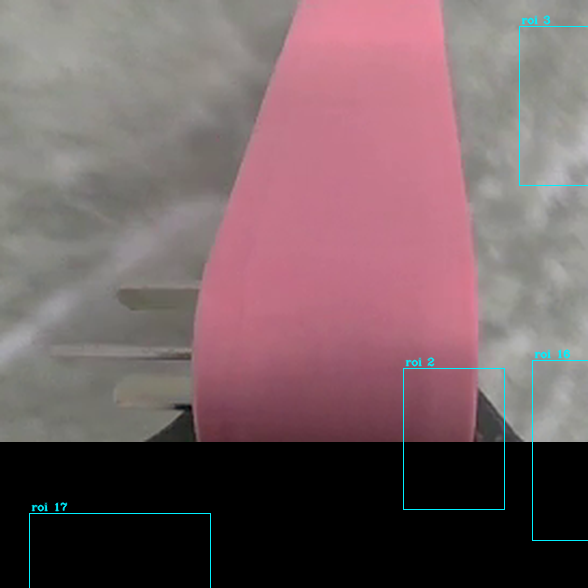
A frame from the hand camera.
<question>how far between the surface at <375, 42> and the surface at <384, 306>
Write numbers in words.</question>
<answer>Three inches.</answer>
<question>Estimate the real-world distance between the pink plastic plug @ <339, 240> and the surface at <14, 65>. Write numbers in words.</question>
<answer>Five inches.</answer>
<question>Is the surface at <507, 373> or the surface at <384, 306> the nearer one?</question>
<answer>The surface at <384, 306>.</answer>
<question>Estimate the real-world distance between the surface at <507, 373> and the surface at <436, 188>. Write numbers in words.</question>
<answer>Seven inches.</answer>
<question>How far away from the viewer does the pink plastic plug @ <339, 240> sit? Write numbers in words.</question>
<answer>Four inches.</answer>
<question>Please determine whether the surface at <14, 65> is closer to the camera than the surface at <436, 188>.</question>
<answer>Nope.</answer>
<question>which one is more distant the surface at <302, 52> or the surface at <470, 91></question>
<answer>The surface at <470, 91>.</answer>
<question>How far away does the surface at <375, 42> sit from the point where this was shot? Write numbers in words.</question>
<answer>Six inches.</answer>
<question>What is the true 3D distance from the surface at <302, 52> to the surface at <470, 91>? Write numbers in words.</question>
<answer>Four inches.</answer>
